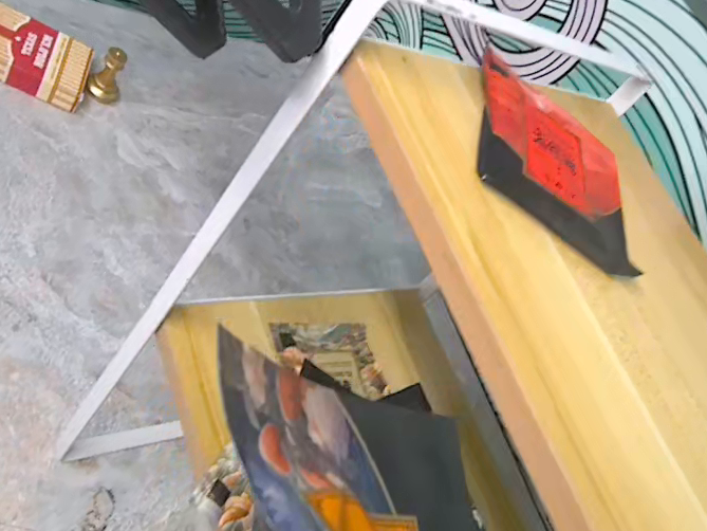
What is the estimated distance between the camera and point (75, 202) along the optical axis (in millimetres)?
552

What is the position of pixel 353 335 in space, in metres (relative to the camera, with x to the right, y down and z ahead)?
(0.000, 0.038, 0.423)

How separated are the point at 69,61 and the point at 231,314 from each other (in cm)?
34.4

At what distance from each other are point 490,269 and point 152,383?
1.163ft

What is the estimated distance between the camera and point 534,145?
0.286m

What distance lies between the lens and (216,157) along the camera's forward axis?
67.5cm

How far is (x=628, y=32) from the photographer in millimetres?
676

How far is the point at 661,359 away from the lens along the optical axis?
26.3 cm

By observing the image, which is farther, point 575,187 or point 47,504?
point 47,504

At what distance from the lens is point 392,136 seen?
0.780 feet

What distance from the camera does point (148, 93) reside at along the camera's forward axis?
0.667 m

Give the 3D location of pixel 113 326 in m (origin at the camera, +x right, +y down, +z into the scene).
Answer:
(-0.178, 0.042, 0.519)

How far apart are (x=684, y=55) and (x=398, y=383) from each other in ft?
1.356

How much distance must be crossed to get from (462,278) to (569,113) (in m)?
0.143

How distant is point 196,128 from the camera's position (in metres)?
0.679

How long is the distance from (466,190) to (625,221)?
10.8cm

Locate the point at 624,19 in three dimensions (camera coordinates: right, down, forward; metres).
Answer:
(0.253, -0.216, 0.681)

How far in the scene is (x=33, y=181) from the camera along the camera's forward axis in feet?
1.771

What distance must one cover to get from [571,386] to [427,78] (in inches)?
4.71
